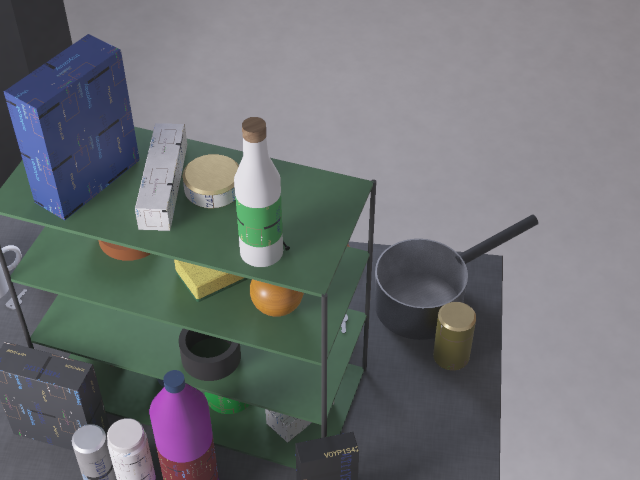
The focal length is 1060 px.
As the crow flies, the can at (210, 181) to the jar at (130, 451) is 0.45 m.
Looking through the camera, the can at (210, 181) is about 1.52 m away.
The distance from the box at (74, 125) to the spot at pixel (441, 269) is 0.85 m.
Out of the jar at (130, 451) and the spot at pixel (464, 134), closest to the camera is the jar at (130, 451).
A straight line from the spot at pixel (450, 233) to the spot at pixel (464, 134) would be 0.47 m long.
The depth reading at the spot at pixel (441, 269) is 2.04 m.
